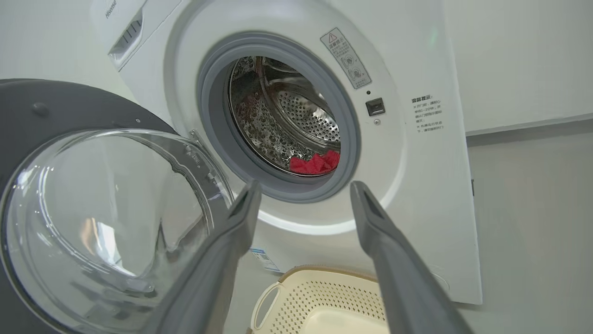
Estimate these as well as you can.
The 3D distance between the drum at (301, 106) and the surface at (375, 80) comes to 471 mm.
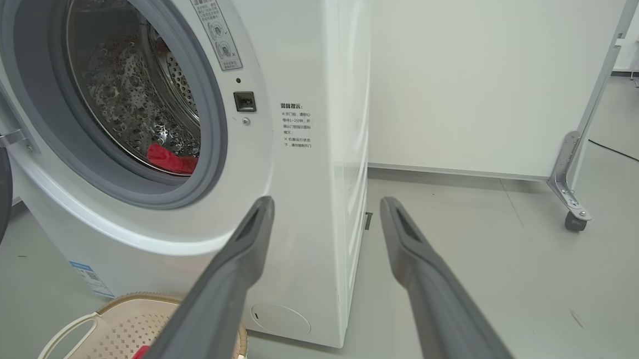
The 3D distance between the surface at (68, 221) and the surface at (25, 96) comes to 203 mm.
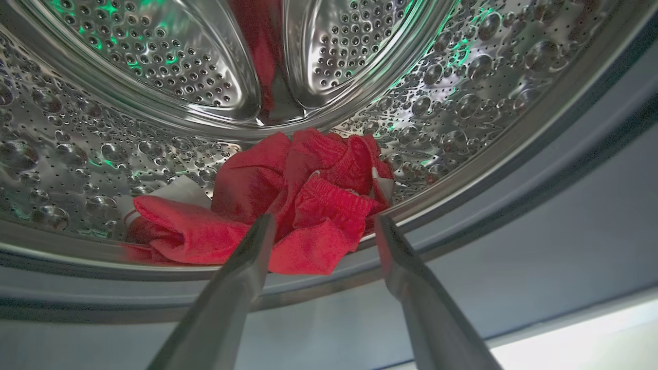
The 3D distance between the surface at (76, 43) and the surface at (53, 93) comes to 56 mm.
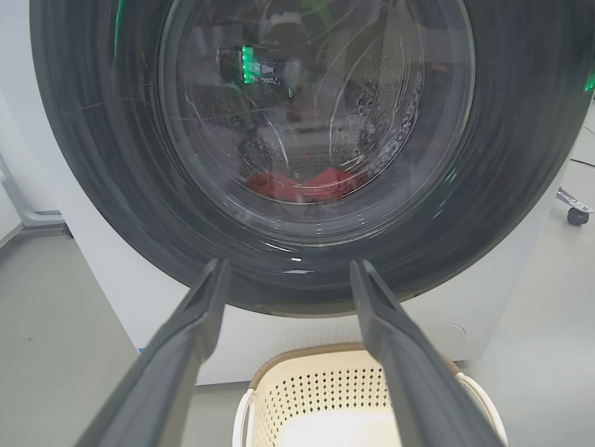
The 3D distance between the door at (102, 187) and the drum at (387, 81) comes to 296 mm.
